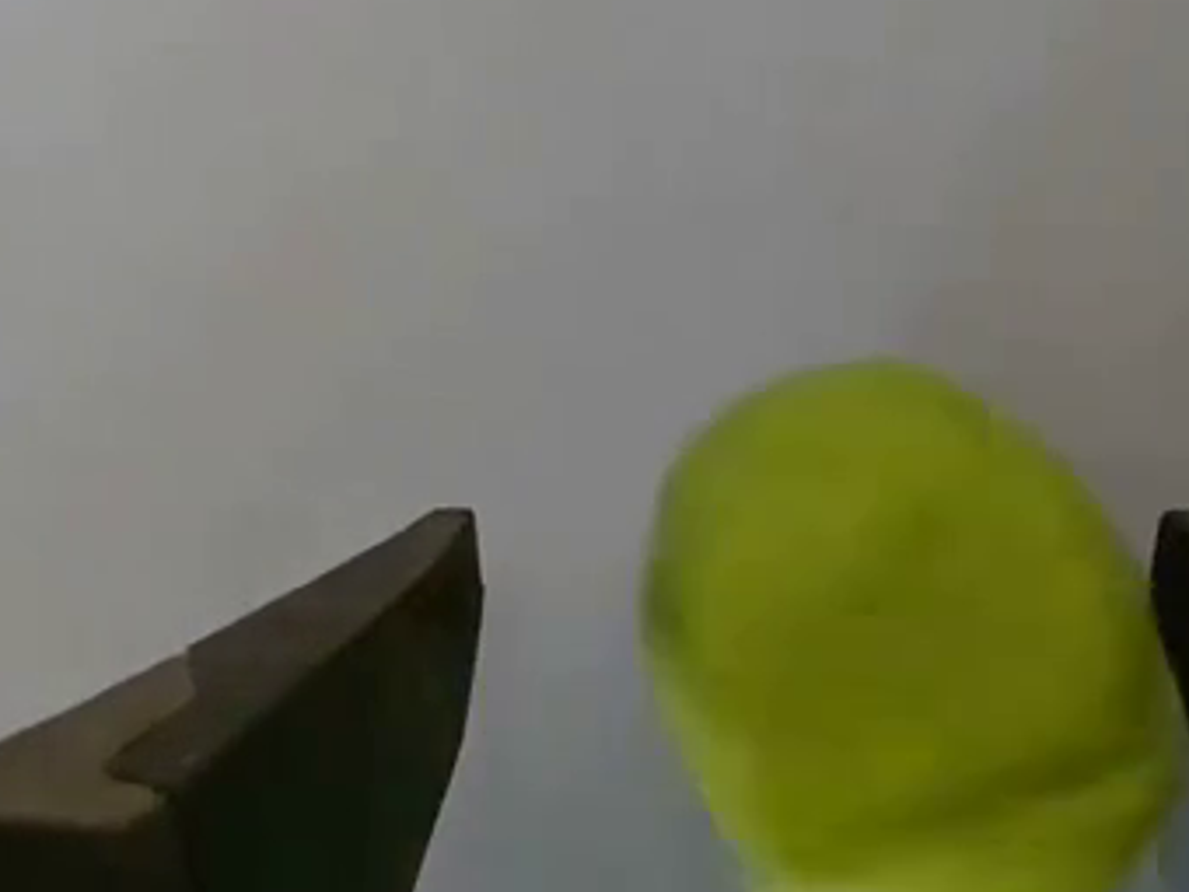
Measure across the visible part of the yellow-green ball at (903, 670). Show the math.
Real span: about 4.4 cm
Edges: (691, 770), (1134, 562)
Span in pixels = sqrt((1134 - 691)^2 + (770 - 562)^2) = 489 px
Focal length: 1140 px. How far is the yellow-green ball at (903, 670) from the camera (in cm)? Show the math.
Depth = focal length * real span / span in pixels = 1140 * 4.4 / 489 = 10.3 cm
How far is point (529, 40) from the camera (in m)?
0.169
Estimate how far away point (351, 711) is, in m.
0.078
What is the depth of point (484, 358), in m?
0.148
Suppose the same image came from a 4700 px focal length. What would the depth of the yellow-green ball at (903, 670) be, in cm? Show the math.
Depth = focal length * real span / span in pixels = 4700 * 4.4 / 489 = 42.3 cm
